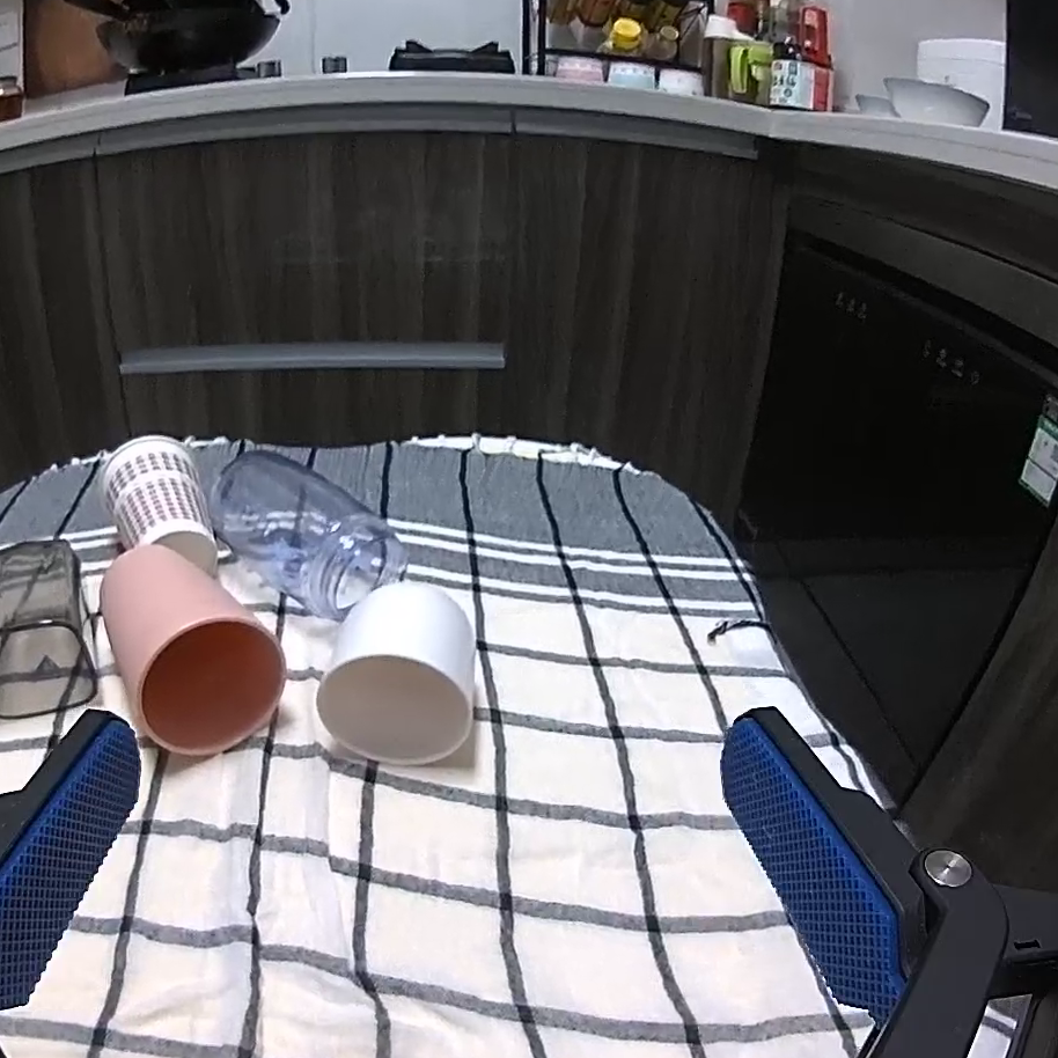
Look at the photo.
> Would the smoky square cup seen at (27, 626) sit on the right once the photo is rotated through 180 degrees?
yes
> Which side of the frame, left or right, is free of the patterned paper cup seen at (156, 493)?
right
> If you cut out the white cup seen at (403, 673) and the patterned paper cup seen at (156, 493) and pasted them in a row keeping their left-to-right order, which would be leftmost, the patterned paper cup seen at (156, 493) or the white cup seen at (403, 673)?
the patterned paper cup
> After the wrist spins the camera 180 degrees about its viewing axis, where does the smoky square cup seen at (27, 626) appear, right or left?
right
